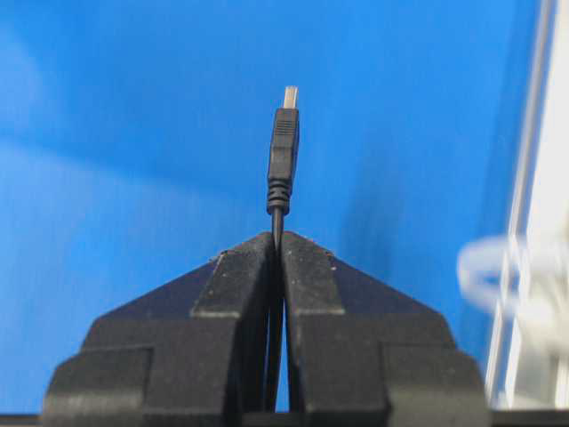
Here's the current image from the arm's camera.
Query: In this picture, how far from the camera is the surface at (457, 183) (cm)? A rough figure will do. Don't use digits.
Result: Twenty-three centimetres.
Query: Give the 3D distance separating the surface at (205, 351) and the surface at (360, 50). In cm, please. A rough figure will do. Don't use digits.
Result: Twenty-one centimetres.
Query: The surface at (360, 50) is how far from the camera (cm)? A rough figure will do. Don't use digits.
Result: Twenty-five centimetres.
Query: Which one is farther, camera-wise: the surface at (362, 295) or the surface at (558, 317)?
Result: The surface at (558, 317).
